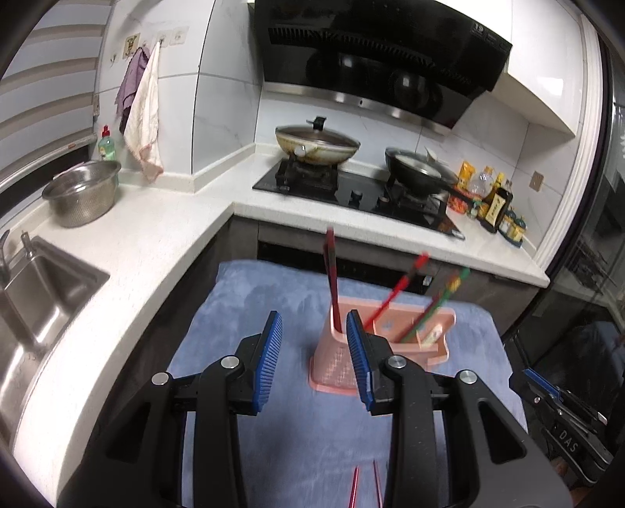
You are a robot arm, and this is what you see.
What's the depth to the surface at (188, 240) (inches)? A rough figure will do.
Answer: 18 inches
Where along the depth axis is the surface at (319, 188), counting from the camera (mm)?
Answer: 813 millimetres
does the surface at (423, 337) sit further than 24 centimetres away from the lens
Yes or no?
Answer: Yes
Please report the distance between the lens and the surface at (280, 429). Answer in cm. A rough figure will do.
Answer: 26 centimetres
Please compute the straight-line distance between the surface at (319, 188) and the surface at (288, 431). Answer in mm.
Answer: 725 millimetres
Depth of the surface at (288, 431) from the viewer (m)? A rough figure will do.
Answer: 0.26 metres
